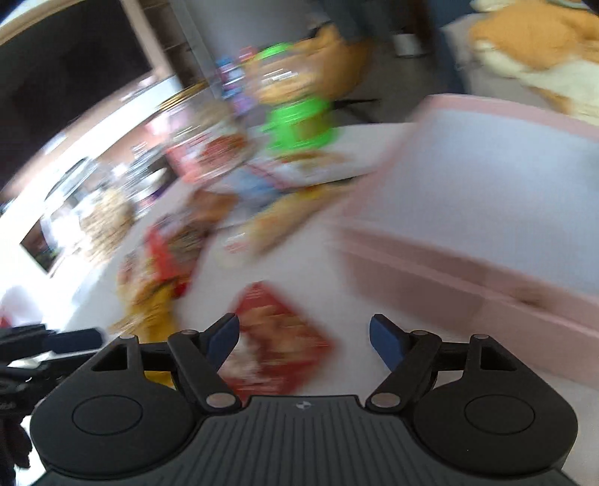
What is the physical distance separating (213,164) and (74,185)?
1.559ft

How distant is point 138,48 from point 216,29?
1132mm

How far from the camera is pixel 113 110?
1511mm

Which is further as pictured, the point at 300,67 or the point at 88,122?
the point at 88,122

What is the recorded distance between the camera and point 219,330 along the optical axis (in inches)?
4.25

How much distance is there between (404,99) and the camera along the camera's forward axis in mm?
1723

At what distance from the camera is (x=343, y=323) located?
17.3 cm

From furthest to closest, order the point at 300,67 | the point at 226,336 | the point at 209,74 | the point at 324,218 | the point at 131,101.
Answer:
the point at 209,74 → the point at 131,101 → the point at 300,67 → the point at 324,218 → the point at 226,336

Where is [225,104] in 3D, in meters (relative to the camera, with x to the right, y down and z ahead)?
(-0.112, -0.215, 0.356)

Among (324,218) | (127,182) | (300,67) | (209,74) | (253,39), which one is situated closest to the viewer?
(324,218)

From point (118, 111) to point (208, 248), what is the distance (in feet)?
6.65

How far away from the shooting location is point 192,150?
0.35 meters

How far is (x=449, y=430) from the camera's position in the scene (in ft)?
0.14

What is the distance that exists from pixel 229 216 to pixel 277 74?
187mm

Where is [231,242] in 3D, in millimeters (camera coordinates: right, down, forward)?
(-62, -9, 242)

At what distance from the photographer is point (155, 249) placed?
0.26 m

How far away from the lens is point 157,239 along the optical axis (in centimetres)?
27.5

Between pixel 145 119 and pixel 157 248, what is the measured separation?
2092 millimetres

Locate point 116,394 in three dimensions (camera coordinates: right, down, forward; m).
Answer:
(-0.044, 0.034, 0.049)

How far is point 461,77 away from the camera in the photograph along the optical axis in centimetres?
102.5

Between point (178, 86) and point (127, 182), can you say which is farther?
point (178, 86)

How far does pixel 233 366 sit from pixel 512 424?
15.9cm

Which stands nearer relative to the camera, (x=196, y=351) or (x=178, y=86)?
(x=196, y=351)
